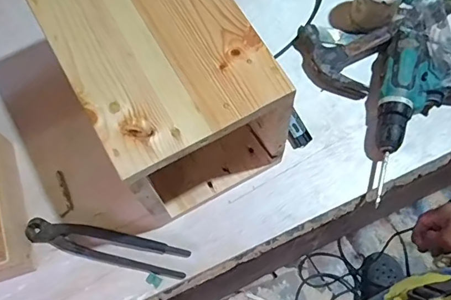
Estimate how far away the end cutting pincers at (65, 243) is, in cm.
57.5
